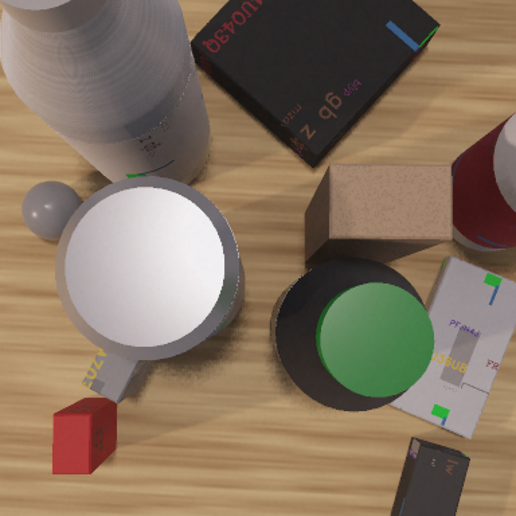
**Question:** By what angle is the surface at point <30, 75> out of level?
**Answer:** 66°

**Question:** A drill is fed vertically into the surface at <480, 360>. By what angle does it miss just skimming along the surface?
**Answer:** 90°

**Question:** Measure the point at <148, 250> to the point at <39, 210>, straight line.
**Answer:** 12.8 centimetres

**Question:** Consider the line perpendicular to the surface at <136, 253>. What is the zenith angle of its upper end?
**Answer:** 0°

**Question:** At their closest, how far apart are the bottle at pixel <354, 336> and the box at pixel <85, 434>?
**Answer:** 7.7 centimetres

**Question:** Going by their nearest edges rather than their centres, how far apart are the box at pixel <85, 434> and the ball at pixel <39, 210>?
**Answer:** 7.4 centimetres

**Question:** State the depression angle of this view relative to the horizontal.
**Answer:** 86°

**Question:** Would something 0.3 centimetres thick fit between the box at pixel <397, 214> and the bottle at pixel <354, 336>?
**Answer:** yep

